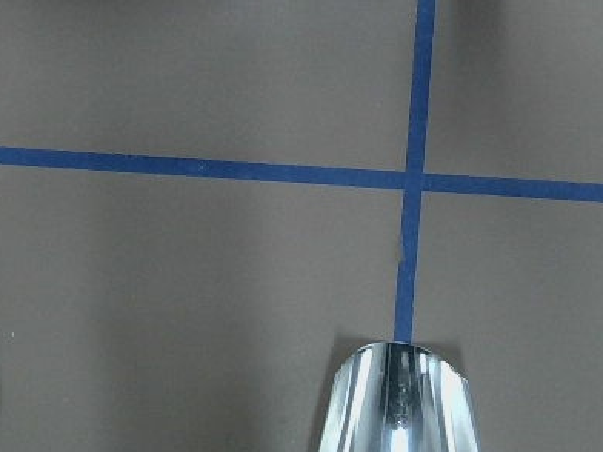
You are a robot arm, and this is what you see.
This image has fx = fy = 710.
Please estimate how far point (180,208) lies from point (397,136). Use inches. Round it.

5 in.

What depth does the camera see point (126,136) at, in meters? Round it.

0.40 m.

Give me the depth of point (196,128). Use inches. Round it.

16 in.

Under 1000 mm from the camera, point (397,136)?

Yep.

